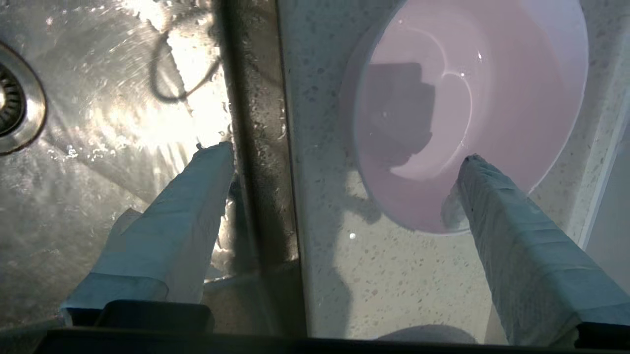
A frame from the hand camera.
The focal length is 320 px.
- Compute the depth of the speckled counter located at [394, 275] in camera coordinates.
a. 22.2 cm
b. 47.8 cm
- a.
- Does the surface at [103, 195] appear closer to the camera than the surface at [346, 163] in this picture?
a. No
b. Yes
- a.
- Length of the straight line joining the surface at [58, 52] and the sink located at [98, 122]?
a. 14.7 cm
b. 29.8 cm
c. 7.2 cm
- c.
- what is distance between the speckled counter located at [394, 275] and the surface at [69, 187]
a. 35.4 cm
b. 128.4 cm
c. 67.4 cm
- a.
- Is the surface at [282, 33] or is the surface at [79, 38] the farther one from the camera?
a. the surface at [282, 33]
b. the surface at [79, 38]
- b.
